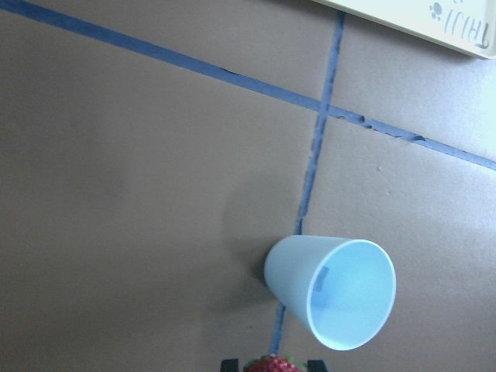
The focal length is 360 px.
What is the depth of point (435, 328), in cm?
41.4
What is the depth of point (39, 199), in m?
0.240
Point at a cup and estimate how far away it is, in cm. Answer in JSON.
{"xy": [335, 282], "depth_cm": 30.6}
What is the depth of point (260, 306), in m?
0.314
